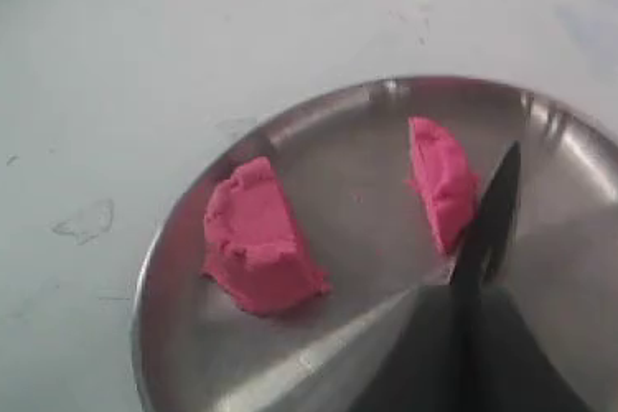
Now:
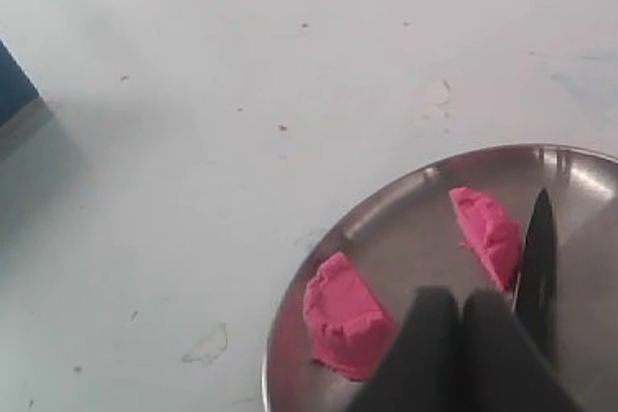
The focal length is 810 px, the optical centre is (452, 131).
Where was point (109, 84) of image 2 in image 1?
out of view
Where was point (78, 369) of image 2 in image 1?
out of view
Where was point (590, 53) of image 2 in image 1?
out of view
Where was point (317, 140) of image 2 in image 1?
[272, 12]
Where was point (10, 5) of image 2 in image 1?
out of view
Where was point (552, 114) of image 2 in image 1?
[547, 56]
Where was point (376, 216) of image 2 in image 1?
[318, 124]
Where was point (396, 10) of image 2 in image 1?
out of view
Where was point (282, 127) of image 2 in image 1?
out of view
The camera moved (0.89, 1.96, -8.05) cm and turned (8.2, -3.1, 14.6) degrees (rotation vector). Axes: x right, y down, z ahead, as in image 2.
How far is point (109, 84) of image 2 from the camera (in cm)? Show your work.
In image 1: out of view, so can't triangulate
Depth by eye ≈ 76.9 cm
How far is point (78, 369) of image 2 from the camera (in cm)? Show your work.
In image 1: out of view, so can't triangulate
Depth by eye ≈ 51.2 cm
